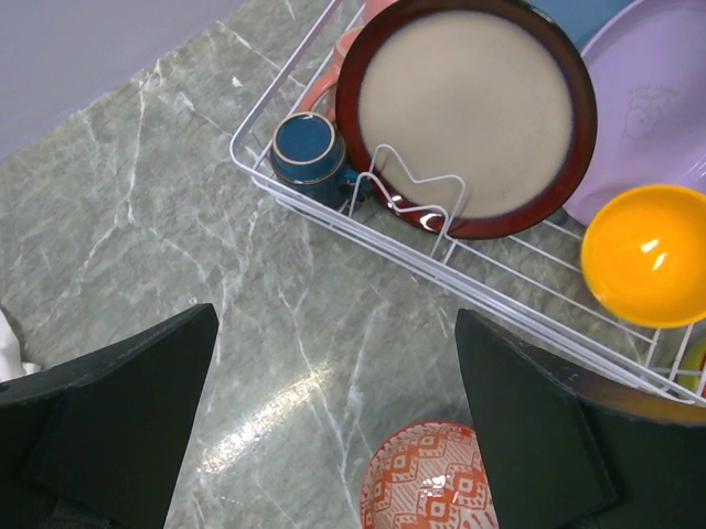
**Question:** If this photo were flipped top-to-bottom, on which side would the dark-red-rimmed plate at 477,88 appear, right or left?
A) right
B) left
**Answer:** A

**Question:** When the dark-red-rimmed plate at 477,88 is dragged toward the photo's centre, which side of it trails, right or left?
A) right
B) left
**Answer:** A

